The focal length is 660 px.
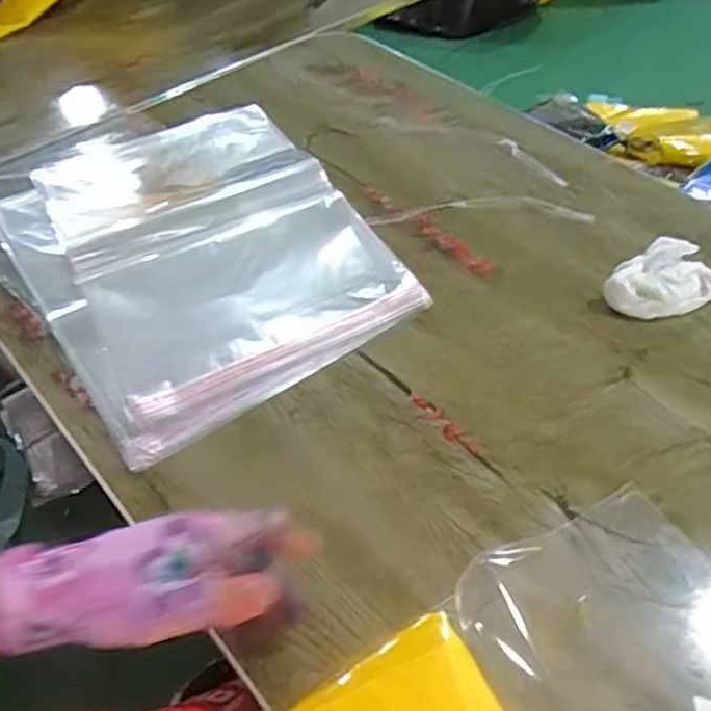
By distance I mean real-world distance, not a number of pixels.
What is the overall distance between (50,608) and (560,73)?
1.890m

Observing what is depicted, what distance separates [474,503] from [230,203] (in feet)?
1.317

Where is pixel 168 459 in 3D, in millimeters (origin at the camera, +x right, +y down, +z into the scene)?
(-140, 78, 498)

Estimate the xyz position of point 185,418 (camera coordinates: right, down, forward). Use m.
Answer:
(-0.133, 0.049, 0.519)

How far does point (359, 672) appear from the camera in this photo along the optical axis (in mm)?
315

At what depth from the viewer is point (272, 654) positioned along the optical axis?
15.92 inches

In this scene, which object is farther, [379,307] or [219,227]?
[219,227]

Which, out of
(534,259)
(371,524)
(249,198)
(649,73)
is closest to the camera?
(371,524)

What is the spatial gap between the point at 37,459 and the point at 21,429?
6.4 cm

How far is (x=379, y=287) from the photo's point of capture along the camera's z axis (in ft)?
1.969

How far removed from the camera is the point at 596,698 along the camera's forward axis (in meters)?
0.362

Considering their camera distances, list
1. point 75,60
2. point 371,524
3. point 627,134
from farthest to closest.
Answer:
point 627,134, point 75,60, point 371,524

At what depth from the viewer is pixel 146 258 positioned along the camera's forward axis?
0.638 metres

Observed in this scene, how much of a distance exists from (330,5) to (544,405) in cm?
83.7

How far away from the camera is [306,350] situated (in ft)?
1.832

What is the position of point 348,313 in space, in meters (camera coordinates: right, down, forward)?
(-0.006, -0.037, 0.584)

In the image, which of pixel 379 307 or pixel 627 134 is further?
pixel 627 134

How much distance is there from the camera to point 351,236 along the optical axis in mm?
638

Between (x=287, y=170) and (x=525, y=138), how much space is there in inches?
10.76

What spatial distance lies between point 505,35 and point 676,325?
1.681 m

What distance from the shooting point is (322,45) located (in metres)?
0.936

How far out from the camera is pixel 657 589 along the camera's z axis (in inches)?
16.26
